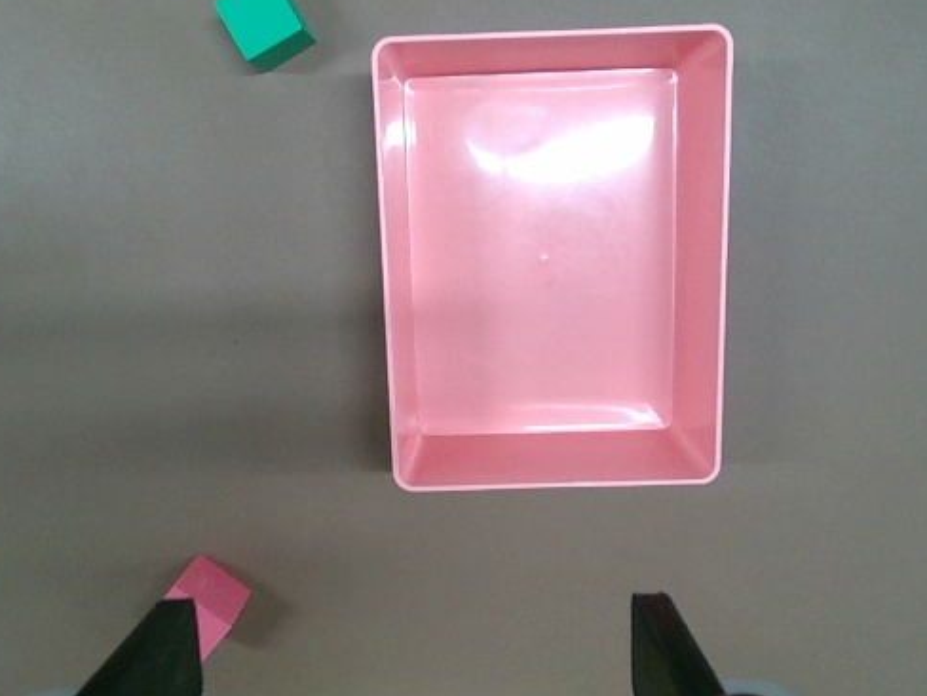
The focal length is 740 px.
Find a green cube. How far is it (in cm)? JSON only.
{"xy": [259, 12], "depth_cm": 52.4}
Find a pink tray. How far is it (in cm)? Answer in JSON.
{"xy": [555, 164], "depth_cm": 58.7}
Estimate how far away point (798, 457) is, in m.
0.63
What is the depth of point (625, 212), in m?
0.59
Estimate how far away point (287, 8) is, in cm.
52.3
